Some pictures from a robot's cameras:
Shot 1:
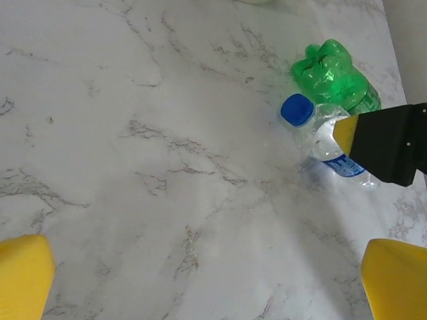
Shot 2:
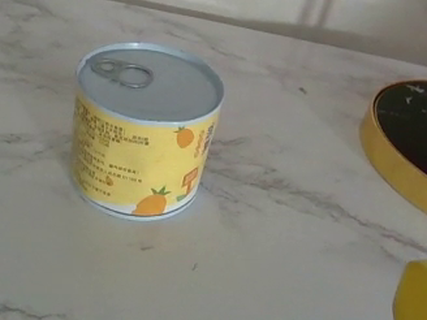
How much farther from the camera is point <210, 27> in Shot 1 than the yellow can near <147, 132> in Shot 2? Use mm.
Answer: 88
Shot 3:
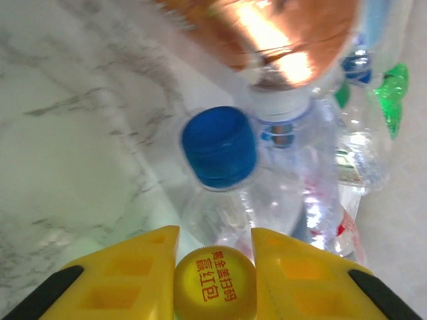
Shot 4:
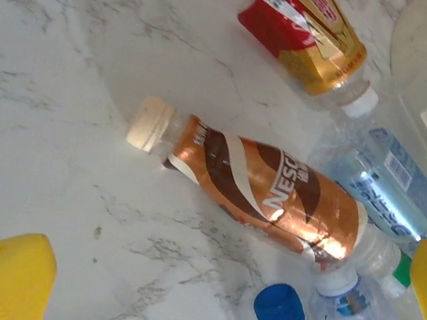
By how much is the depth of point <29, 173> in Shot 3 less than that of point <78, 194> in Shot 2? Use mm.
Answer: 182
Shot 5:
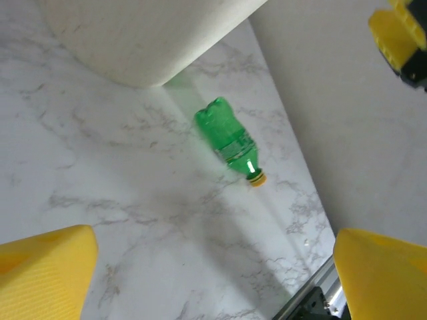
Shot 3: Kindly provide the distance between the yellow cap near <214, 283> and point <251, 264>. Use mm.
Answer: 13
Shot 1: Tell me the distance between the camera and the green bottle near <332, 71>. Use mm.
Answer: 351
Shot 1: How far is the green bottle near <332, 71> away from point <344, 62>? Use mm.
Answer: 21
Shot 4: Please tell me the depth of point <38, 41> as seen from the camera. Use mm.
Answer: 211
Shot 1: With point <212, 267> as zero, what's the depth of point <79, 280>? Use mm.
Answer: -67
